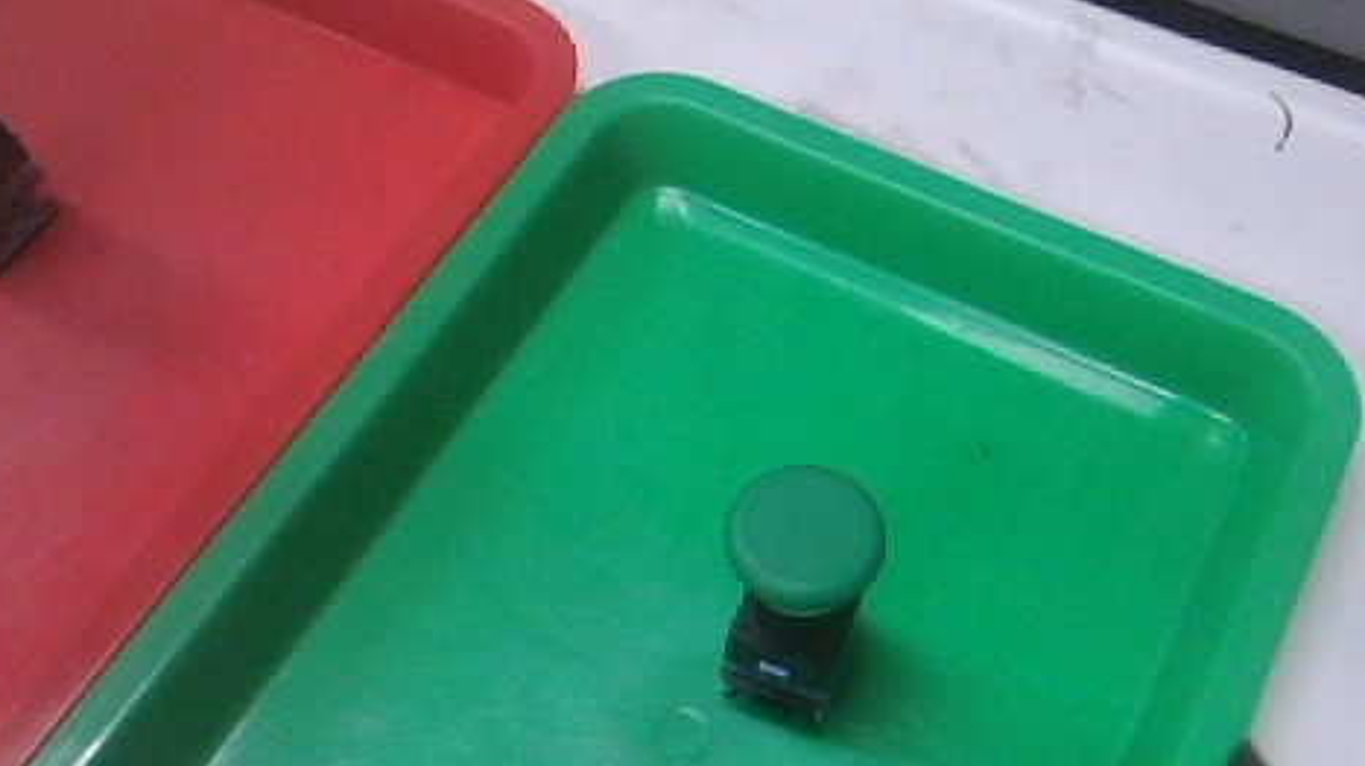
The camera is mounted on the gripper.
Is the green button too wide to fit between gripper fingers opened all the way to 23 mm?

yes

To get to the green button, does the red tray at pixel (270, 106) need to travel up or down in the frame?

down

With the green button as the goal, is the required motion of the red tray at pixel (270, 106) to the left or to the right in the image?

right

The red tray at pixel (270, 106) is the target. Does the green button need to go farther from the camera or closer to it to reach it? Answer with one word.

farther

